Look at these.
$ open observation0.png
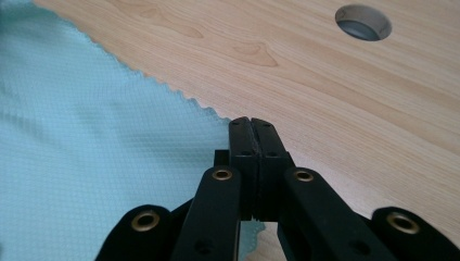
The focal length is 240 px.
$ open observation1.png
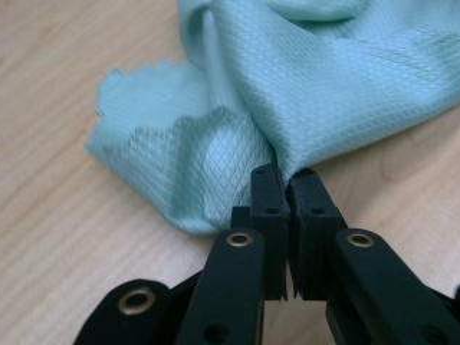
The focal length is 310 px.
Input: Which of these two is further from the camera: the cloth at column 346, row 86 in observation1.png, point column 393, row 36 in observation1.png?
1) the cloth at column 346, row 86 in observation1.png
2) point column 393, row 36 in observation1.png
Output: 2
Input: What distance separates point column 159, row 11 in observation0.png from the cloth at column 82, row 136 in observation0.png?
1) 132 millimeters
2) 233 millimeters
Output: 1
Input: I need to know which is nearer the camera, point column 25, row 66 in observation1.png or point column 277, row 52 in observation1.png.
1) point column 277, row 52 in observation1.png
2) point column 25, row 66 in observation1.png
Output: 1
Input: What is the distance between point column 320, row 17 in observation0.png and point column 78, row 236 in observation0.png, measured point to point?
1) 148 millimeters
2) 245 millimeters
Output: 2
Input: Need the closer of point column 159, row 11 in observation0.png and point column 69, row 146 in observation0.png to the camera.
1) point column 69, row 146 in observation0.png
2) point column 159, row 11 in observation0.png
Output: 1
